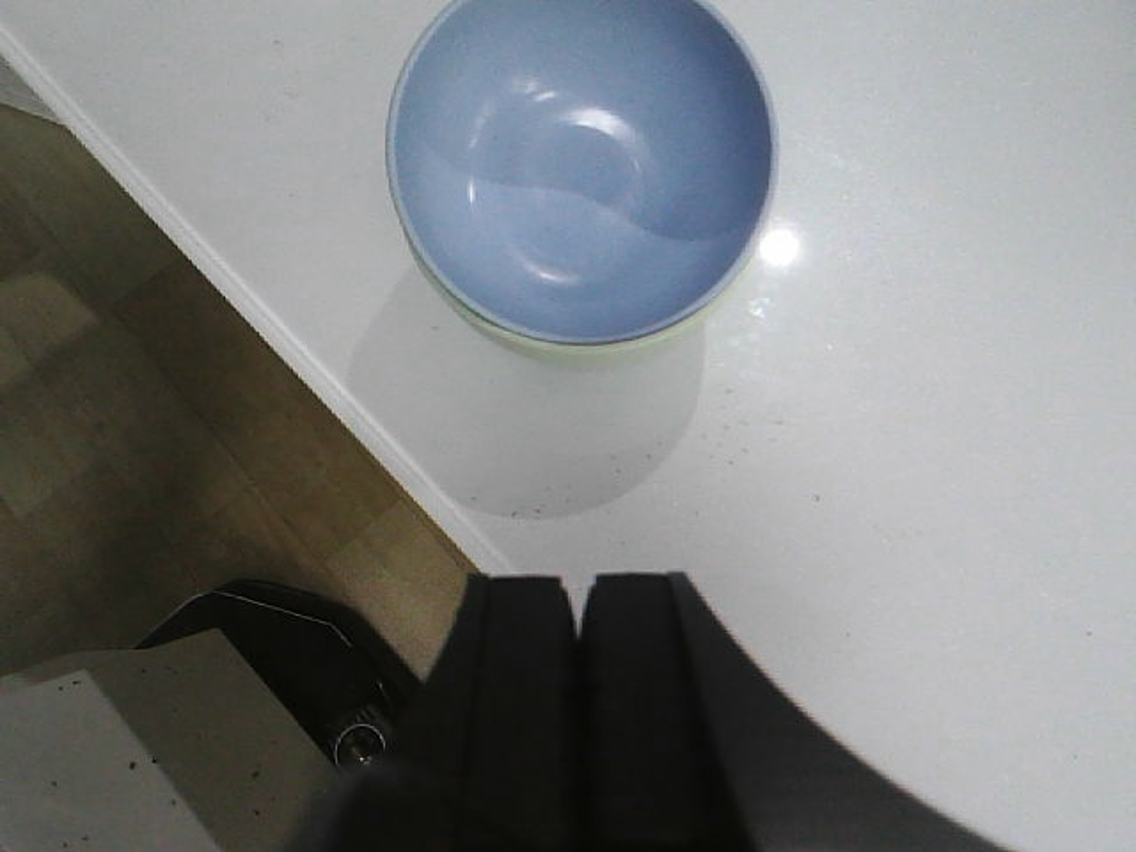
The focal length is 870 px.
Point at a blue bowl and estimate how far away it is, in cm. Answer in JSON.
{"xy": [581, 142], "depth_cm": 35.7}
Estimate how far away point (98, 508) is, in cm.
106.9
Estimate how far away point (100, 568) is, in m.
1.04
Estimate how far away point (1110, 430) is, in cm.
34.8
